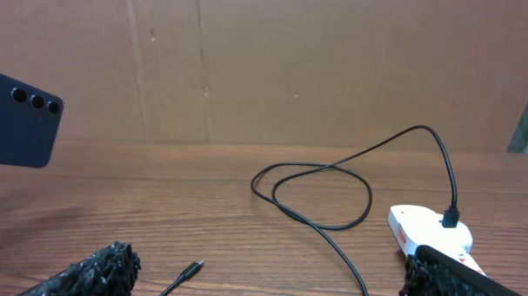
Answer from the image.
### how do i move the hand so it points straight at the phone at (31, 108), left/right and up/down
left by 22.9 cm and up by 0.2 cm

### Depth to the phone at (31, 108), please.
26.0 cm

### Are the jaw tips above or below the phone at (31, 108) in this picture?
below

